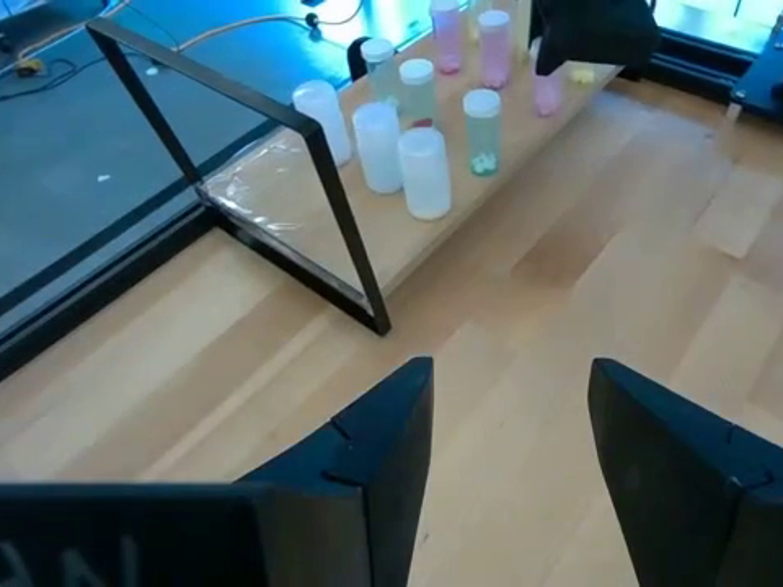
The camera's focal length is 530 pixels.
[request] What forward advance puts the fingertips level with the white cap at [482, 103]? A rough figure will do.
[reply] 302 millimetres
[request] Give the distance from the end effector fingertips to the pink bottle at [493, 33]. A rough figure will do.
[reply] 418 millimetres
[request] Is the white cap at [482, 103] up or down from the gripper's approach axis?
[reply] up
